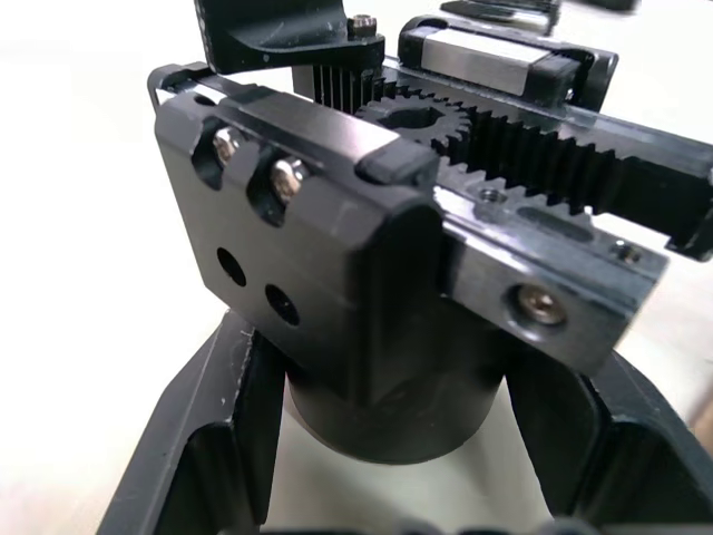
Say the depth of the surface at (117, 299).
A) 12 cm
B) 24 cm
A)
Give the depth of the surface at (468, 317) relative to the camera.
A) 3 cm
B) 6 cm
B)
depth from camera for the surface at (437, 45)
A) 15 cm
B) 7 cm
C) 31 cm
B)
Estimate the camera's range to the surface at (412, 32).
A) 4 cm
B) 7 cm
B)
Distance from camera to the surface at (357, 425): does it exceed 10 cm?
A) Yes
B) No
B)
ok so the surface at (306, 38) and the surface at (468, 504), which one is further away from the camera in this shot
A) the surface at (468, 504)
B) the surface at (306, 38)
A)
